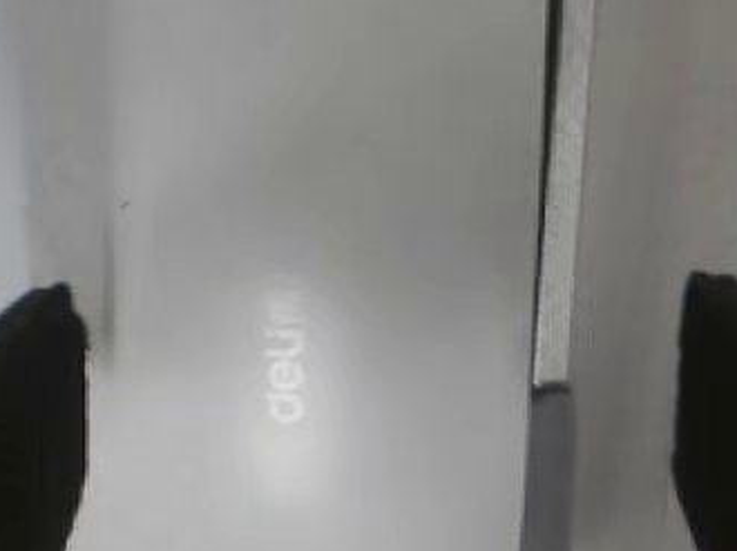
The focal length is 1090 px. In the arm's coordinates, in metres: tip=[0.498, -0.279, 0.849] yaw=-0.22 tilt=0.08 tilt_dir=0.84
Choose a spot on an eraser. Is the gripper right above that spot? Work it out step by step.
Eraser: pixel (295, 172)
Where the gripper would land: (367, 273)
Offset right in the picture ≈ -0.008 m
Offset up in the picture ≈ 0.014 m
Picture right, in the arm's axes = (cos(yaw), sin(yaw)) = (cos(-0.22), sin(-0.22)) = (0.976, -0.218)
Picture up, in the arm's axes = (-sin(yaw), cos(yaw)) = (0.218, 0.976)
Move = offset right × picture right + offset up × picture up = -0.008 × (0.976, -0.218) + 0.014 × (0.218, 0.976) = (-0.005, 0.015) m
Target = tip + move = (0.498, -0.279) + (-0.005, 0.015) = (0.493, -0.264) m
Distance to move = √((-0.005)² + 0.015²) = 0.016 m
Lined up (within 0.02 m)? 0.016 < 0.02, so yes
